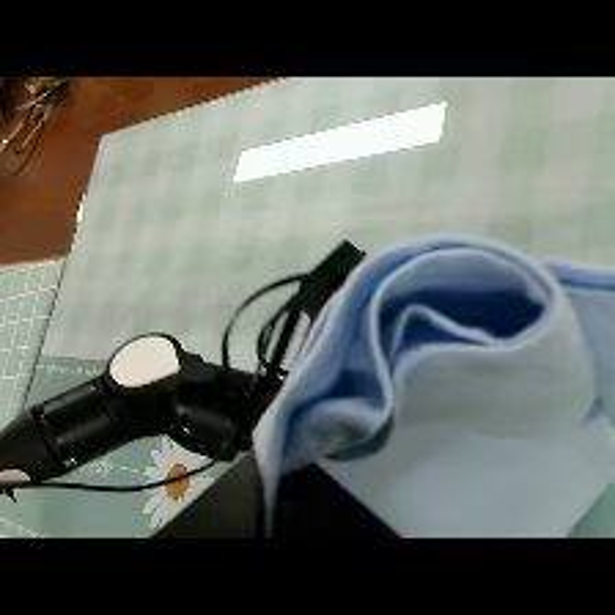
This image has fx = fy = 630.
[request] How far is it from pixel column 424, row 215 over to pixel column 262, row 253?
A) 19 centimetres
B) 4 centimetres
C) 9 centimetres
D) 42 centimetres
[reply] A
[request] depth of pixel column 20, row 451
A) 26 centimetres
B) 56 centimetres
C) 38 centimetres
[reply] B
[request] What is the depth value of pixel column 127, row 311?
A) 179 centimetres
B) 83 centimetres
[reply] B
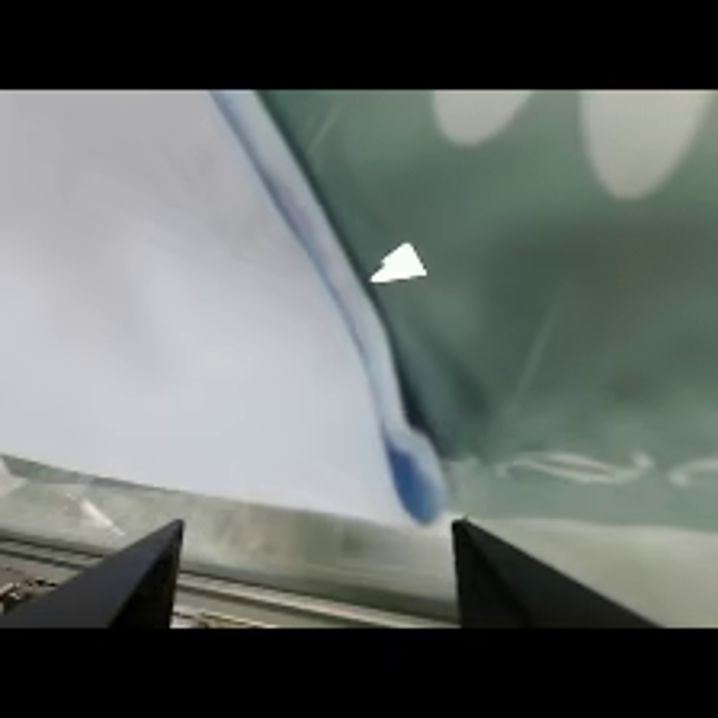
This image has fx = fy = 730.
[request] How far is it from pixel column 639, row 427 over to pixel column 84, row 168?
A) 3 centimetres
B) 2 centimetres
C) 6 centimetres
D) 11 centimetres
[reply] D
[request] depth of pixel column 639, row 427
A) 9 centimetres
B) 13 centimetres
C) 19 centimetres
D) 7 centimetres
[reply] B
[request] What is the depth value of pixel column 184, row 158?
A) 12 centimetres
B) 22 centimetres
C) 39 centimetres
D) 70 centimetres
[reply] A
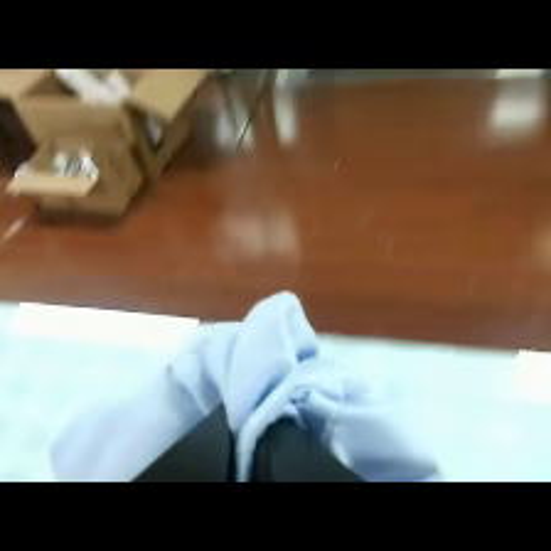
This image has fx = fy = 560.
[request] How far is it from pixel column 412, row 163 over to pixel column 402, row 131?
A) 35 centimetres
B) 24 centimetres
[reply] B
[request] depth of pixel column 402, row 131
A) 230 centimetres
B) 85 centimetres
C) 379 centimetres
D) 139 centimetres
[reply] A
[request] What is the depth value of pixel column 510, row 249?
A) 360 centimetres
B) 172 centimetres
[reply] B
